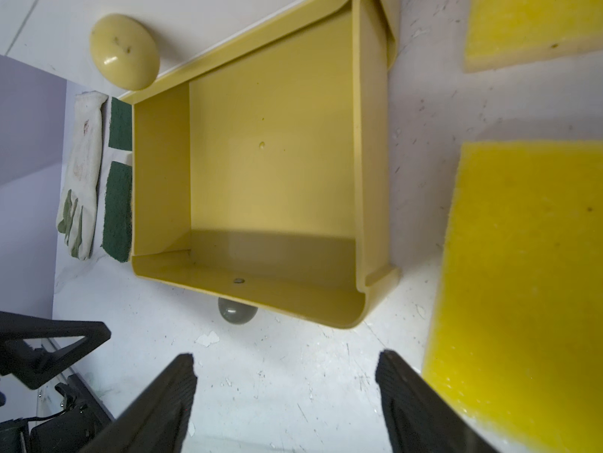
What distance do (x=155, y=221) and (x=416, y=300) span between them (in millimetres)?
210

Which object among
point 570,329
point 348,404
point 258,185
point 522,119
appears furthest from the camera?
point 258,185

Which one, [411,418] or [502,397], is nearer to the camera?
[411,418]

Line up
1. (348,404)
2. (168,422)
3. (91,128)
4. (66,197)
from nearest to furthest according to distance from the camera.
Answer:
(168,422) < (348,404) < (91,128) < (66,197)

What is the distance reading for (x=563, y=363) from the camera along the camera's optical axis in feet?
0.346

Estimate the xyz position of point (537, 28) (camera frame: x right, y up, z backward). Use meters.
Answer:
(0.099, 0.077, -0.112)

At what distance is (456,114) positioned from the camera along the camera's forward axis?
0.140m

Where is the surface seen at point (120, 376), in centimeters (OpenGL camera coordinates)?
(-24.9, -19.2, -33.4)

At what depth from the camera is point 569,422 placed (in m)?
0.104

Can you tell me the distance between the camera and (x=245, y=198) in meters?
0.211

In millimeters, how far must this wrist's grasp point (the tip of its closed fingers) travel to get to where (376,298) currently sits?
48

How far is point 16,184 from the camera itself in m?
0.472

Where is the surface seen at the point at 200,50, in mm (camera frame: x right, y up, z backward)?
(-52, 85, -126)

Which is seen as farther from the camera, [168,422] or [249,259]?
[249,259]

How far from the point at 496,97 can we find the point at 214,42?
142mm

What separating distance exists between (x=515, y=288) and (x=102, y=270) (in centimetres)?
47.9

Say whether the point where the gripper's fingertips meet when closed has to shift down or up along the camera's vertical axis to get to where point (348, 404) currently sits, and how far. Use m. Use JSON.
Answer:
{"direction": "down", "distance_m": 0.058}

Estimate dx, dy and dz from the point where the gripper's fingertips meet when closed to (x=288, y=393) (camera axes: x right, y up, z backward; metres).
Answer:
(-0.004, -0.068, -0.097)

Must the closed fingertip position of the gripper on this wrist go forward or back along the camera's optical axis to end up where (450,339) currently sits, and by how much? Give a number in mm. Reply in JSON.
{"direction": "forward", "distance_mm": 30}

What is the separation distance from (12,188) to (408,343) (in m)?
0.732

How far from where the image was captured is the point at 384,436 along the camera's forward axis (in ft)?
0.516

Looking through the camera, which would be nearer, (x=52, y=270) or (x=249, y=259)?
(x=249, y=259)

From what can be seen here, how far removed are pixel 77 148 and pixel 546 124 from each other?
1.924ft

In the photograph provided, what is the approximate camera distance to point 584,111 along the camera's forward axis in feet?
0.389

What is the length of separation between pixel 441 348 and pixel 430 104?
0.120 meters

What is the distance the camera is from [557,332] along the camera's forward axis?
10.7 cm

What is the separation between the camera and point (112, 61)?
0.104 metres
